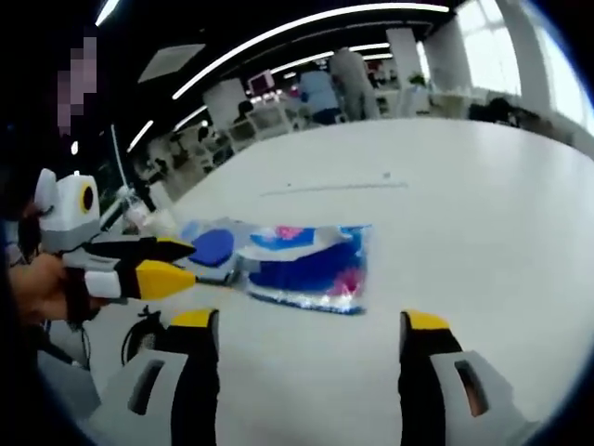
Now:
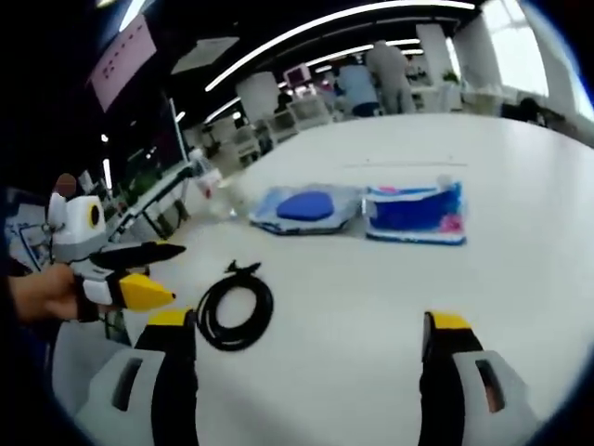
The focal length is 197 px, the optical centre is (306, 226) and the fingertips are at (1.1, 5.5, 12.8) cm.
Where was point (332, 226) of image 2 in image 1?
[219, 277]
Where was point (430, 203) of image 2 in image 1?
[316, 259]
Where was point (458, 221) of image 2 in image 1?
[357, 279]
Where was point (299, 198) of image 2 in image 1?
[205, 237]
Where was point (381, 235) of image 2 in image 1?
[262, 294]
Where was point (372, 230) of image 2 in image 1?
[253, 288]
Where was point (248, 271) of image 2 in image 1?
[155, 317]
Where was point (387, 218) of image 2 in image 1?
[269, 275]
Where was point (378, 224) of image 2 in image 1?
[259, 280]
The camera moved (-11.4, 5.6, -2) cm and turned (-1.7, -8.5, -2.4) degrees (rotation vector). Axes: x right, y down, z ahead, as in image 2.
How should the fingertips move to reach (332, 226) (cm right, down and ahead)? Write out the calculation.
In image 1: (219, 277)
Lens distortion: too large to triangulate
Depth ≈ 26.8 cm
Right of the camera = (x − centre x) × depth ÷ focal length = (332 − 306) × 26.8 ÷ 197 = 3.5 cm
Down from the camera = (y − centre y) × depth ÷ focal length = (226 − 226) × 26.8 ÷ 197 = 0.0 cm
From the fingertips = (right, down, depth) − fingertips = (3.5, 0.0, 26.8) − (1.1, 5.5, 12.8) = (2.4, -5.5, 14.0) cm
Between the fingers? no
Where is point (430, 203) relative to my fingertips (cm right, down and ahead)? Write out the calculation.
In image 1: (316, 259)
Lens distortion: too large to triangulate
Depth ≈ 20.4 cm
Right of the camera ≈ 15.0 cm
Down from the camera ≈ -2.8 cm
From the fingertips = (right, down, depth) − fingertips = (15.0, -2.8, 20.4) − (1.1, 5.5, 12.8) = (13.9, -8.3, 7.6) cm
Between the fingers? no
